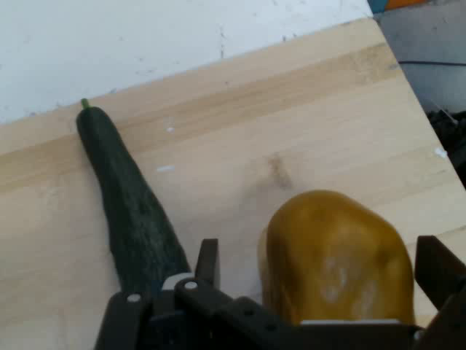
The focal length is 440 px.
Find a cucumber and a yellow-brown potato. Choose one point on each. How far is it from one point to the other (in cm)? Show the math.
Cucumber: pixel (148, 251), depth ~ 20.3 cm
Yellow-brown potato: pixel (338, 262), depth ~ 17.8 cm
Offset across the image ~ 8.2 cm
Depth offset = 20.3 - 17.8 = 2.5 cm
Distance = sqrt(offset across the image**2 + depth offset**2) = sqrt(8.2**2 + 2.5**2) = 8.6 cm
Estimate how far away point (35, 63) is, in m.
0.283
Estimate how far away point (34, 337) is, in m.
0.223
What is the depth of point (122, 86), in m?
0.276
